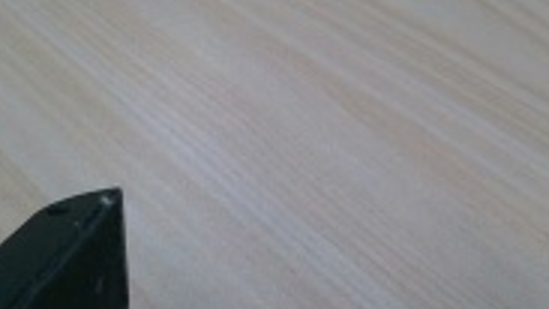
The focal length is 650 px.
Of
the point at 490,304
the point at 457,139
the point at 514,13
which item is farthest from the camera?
the point at 514,13

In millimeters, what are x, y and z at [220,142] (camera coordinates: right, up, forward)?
(-14, 3, 170)

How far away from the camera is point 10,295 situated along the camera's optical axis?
2.63 inches

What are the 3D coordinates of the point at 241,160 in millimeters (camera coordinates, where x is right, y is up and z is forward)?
(-8, -2, 167)

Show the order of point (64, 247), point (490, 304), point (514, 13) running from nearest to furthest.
point (64, 247), point (490, 304), point (514, 13)

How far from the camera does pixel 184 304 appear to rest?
0.142 m

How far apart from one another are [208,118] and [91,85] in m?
0.033

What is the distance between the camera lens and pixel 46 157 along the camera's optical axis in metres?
0.164

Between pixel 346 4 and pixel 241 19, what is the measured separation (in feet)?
0.113

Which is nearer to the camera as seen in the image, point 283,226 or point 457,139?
point 283,226

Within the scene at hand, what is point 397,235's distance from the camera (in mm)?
157

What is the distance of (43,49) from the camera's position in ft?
0.610

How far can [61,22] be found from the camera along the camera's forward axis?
0.193m

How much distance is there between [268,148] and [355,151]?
2.3 centimetres

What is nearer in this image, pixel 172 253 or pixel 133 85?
pixel 172 253

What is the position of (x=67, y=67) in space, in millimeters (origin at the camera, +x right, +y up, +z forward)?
(-56, 24, 182)

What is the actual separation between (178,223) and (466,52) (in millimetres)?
104

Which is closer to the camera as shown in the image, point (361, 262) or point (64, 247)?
point (64, 247)

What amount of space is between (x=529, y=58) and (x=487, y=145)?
41 millimetres

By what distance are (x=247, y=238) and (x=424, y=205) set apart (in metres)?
0.046

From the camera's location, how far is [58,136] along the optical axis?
0.168 metres

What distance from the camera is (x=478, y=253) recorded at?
0.508 feet

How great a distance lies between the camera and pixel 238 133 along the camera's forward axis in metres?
0.172
